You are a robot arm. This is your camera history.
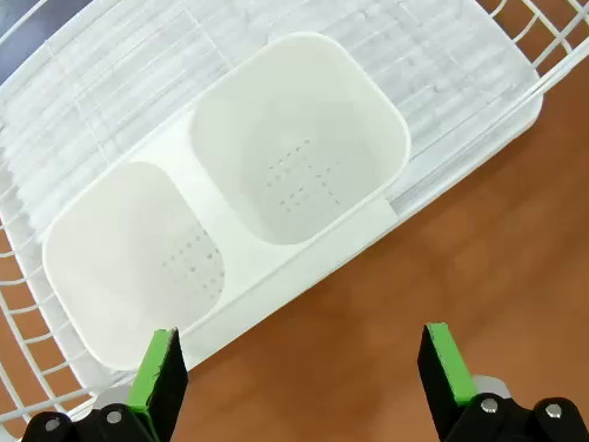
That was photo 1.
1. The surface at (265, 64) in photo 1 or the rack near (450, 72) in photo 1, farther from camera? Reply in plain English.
The rack near (450, 72) in photo 1, it's more distant.
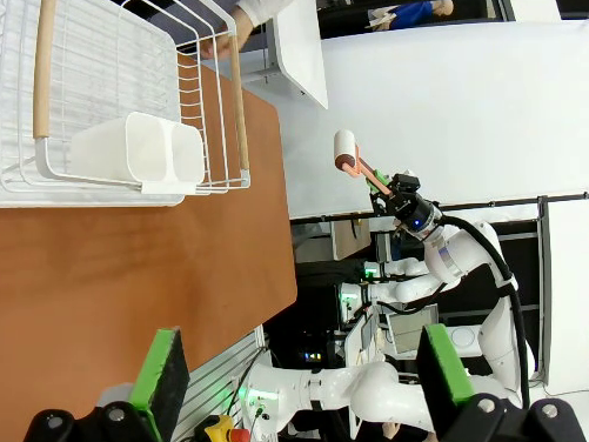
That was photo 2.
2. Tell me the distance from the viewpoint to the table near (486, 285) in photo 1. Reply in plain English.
I'd estimate 27.2cm.
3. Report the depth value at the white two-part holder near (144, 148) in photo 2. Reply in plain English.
Approximately 43.6cm.
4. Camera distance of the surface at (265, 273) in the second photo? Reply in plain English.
Estimated at 106.4cm.
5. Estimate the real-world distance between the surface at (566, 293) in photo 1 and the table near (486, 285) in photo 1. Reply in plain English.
Around 6.7cm.
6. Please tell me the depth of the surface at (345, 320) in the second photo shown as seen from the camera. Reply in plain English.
207.5cm, roughly.
